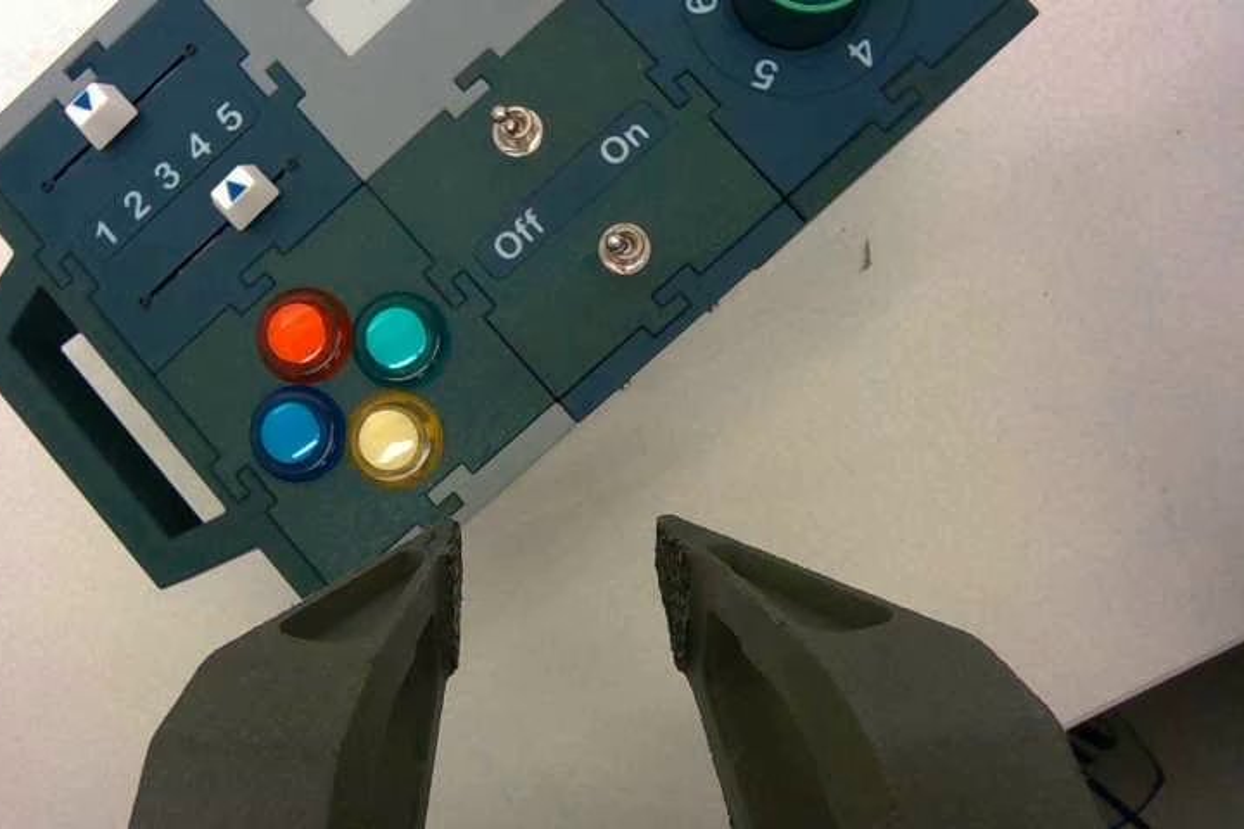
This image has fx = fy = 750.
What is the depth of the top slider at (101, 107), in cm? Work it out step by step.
Physical size ≈ 1.8 cm
Edge pixels: (79, 130), (118, 91)
Size in the image = sqrt((118 - 79)^2 + (130 - 91)^2) = 55 px
Distance = focal length * physical size / size in the image = 750 * 1.8 / 55 = 24.5 cm
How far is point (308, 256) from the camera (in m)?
0.255
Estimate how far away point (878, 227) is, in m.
0.324
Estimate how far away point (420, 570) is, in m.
0.109
